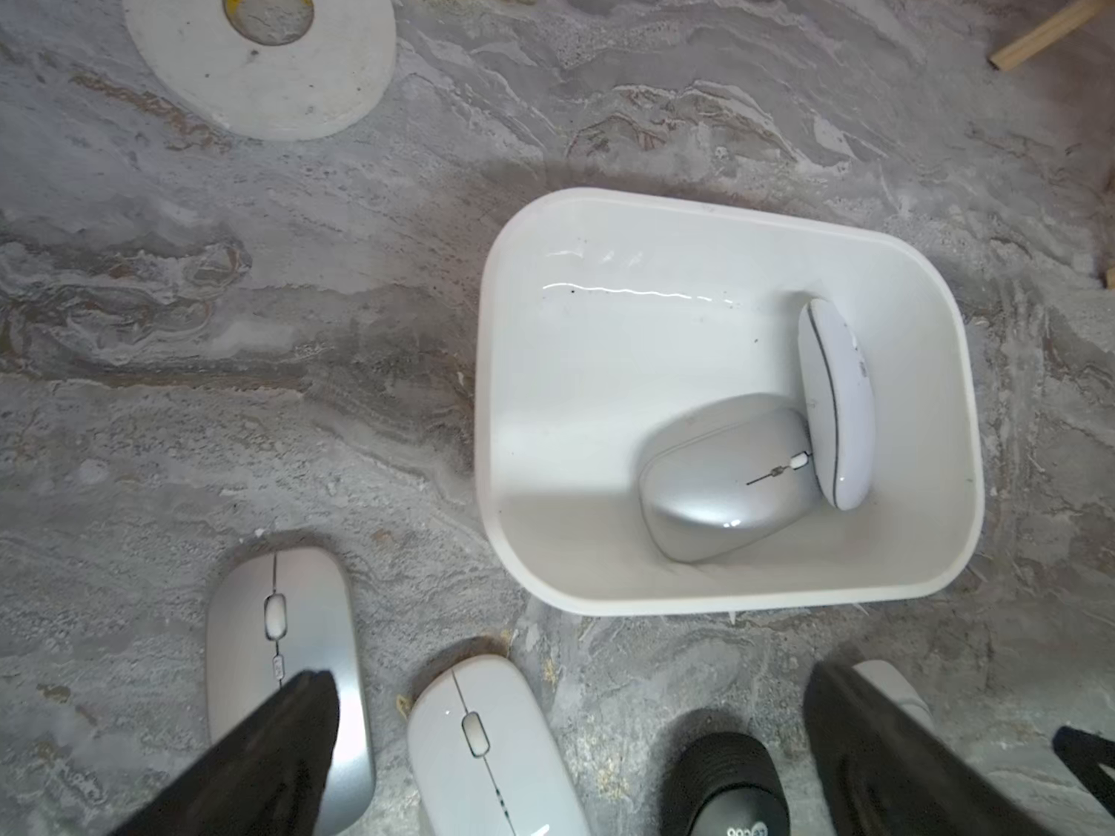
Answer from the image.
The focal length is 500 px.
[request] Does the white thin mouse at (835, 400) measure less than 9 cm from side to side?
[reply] Yes.
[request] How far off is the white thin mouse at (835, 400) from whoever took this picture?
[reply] 27.0 cm.
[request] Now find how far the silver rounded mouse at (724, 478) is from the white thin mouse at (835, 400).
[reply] 7.5 cm.
